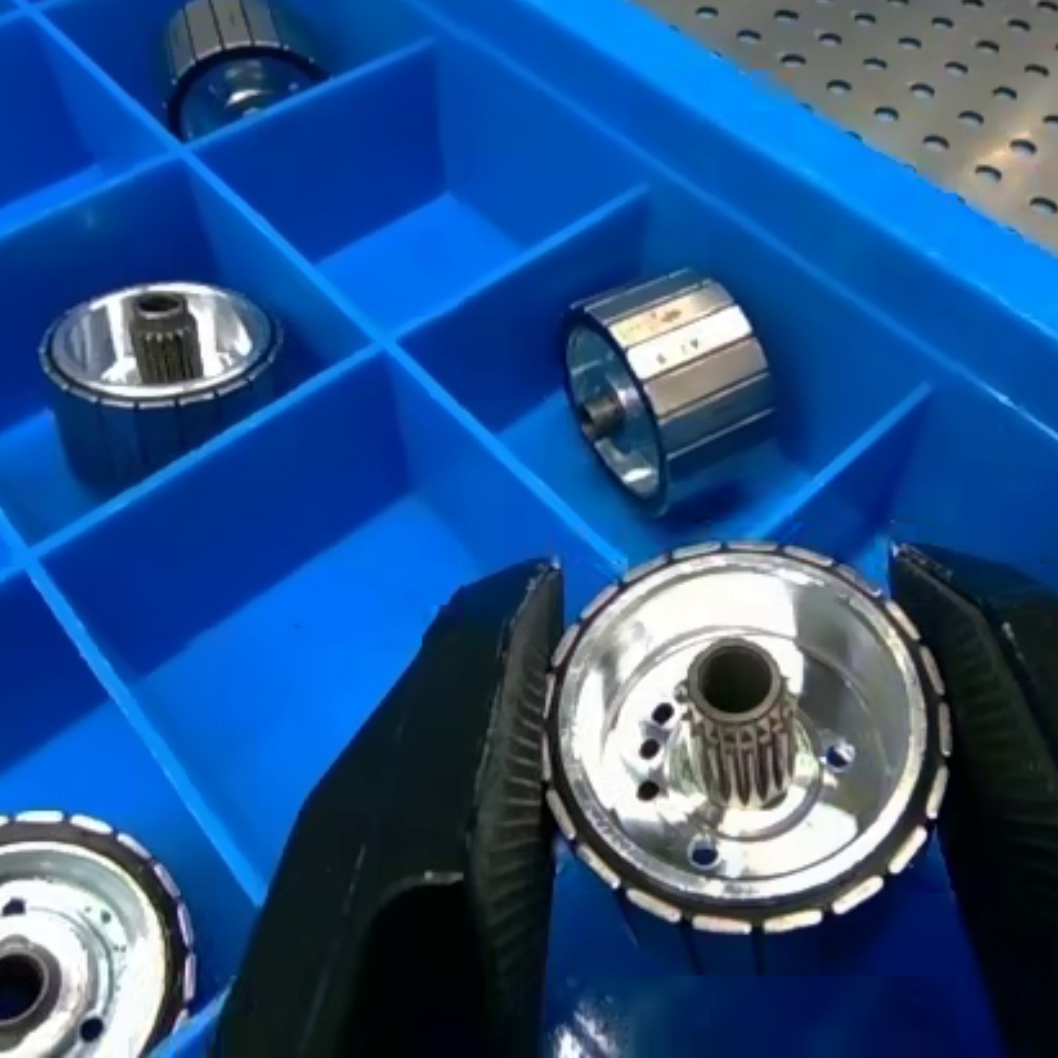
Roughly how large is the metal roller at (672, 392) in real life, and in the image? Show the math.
Physical size: about 3.3 cm
Edges: (637, 287), (707, 495)
Apparent size = sqrt((707 - 637)^2 + (495 - 287)^2) = 219 px
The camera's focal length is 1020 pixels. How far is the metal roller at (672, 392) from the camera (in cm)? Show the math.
Depth = focal length * physical size / apparent size = 1020 * 3.3 / 219 = 15.4 cm
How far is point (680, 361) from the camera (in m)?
0.147
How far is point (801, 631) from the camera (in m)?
0.093
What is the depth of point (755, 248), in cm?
15.1
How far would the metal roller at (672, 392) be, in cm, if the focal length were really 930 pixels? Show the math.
Depth = focal length * physical size / apparent size = 930 * 3.3 / 219 = 14.0 cm
